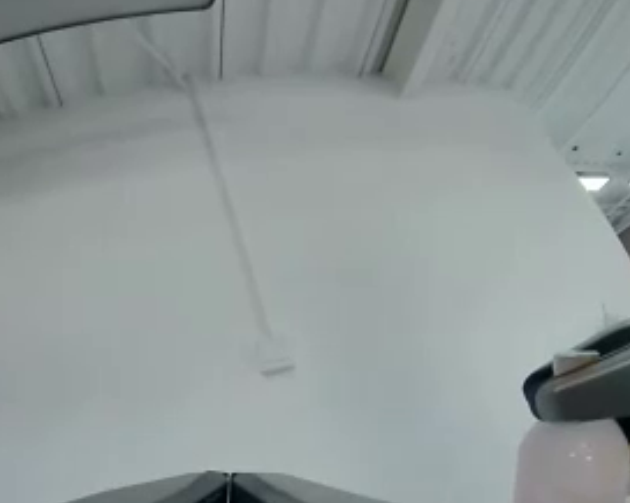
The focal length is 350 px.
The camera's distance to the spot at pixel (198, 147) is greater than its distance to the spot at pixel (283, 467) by 19in.
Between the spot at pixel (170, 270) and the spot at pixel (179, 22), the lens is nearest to the spot at pixel (170, 270).
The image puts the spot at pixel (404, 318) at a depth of 42in.
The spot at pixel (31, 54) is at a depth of 39in.
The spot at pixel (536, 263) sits 54in from the camera.
